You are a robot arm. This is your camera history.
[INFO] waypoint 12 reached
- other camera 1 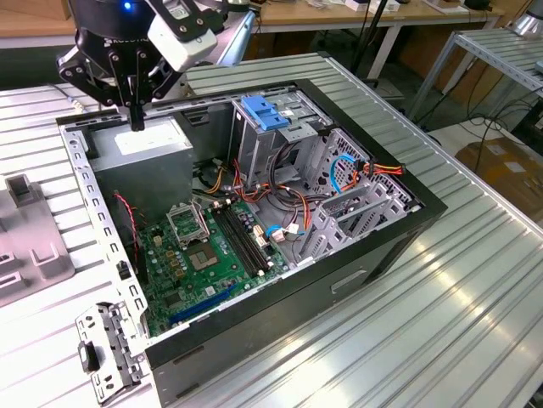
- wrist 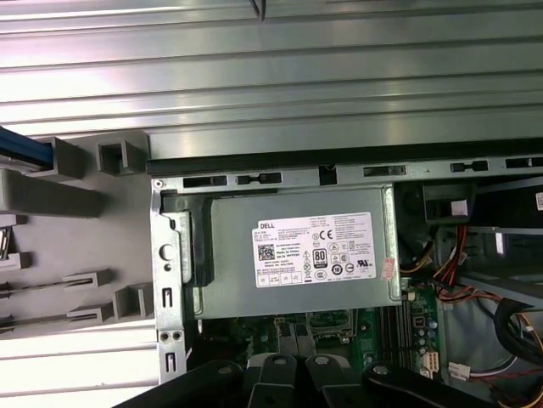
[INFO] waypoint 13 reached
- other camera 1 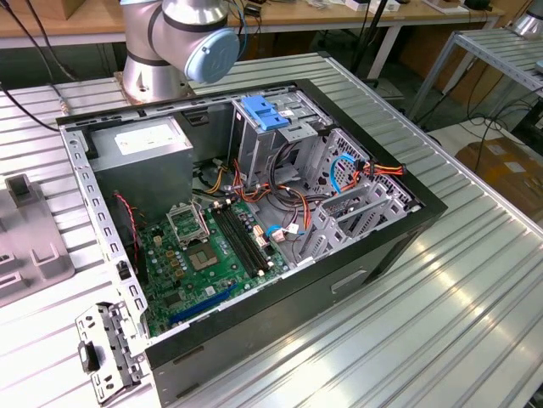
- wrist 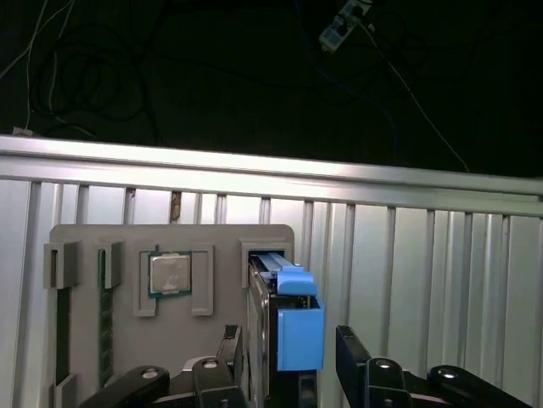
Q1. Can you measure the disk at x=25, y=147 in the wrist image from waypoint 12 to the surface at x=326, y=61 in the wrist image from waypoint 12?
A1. Straight line: 0.318 m.

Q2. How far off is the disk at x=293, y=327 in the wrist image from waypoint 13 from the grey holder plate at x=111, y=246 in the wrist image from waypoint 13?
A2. Approximately 0.181 m.

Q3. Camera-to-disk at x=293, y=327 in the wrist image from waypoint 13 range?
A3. Around 0.145 m.

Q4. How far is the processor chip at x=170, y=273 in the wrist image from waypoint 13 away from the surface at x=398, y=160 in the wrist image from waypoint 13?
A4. ~1.113 m

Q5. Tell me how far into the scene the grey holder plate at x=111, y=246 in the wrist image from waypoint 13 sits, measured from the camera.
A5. Roughly 0.263 m.

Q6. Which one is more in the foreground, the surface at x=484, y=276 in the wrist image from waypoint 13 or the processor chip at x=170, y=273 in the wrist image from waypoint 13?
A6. The processor chip at x=170, y=273 in the wrist image from waypoint 13 is the nearer one.

